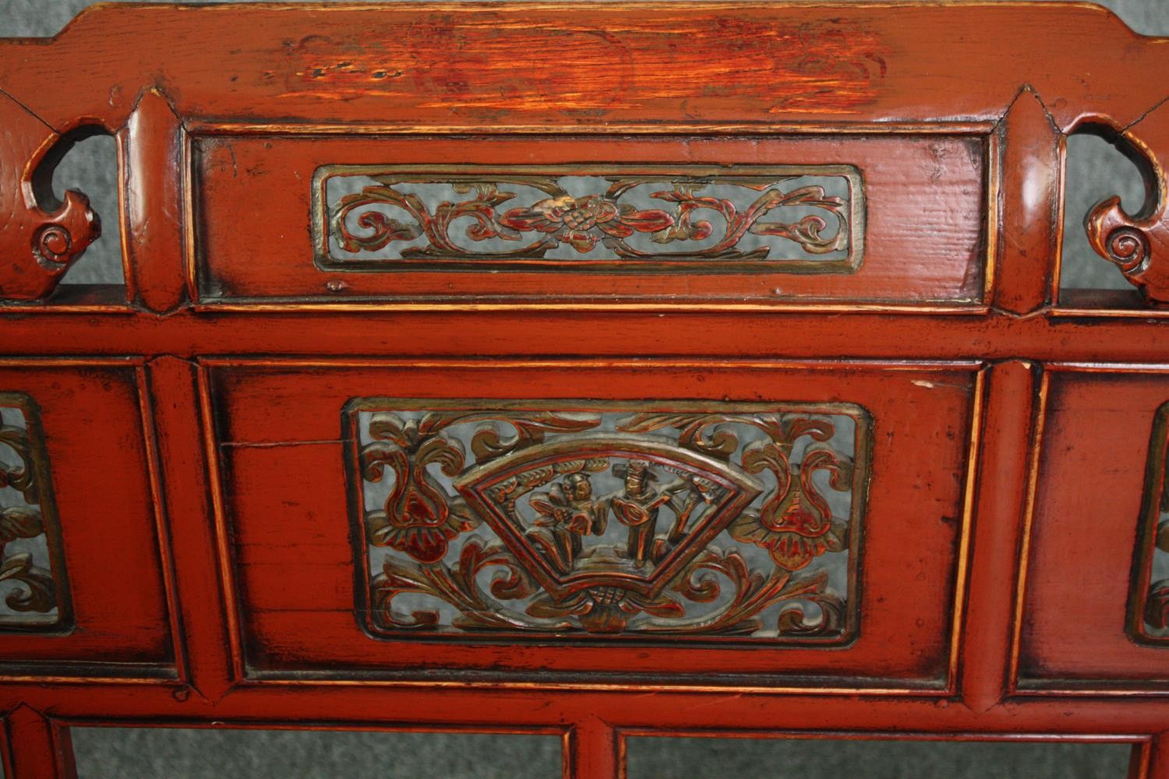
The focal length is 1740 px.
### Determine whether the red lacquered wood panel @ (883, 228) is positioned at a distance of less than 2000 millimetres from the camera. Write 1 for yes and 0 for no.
1

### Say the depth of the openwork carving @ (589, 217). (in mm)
Around 890 millimetres

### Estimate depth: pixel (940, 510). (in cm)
Around 92.3 centimetres

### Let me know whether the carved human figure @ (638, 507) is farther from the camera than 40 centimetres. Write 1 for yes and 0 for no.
1

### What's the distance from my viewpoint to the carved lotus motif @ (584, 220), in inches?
Around 35.1 inches

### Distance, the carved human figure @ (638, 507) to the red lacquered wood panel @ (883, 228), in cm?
Around 19.6 centimetres

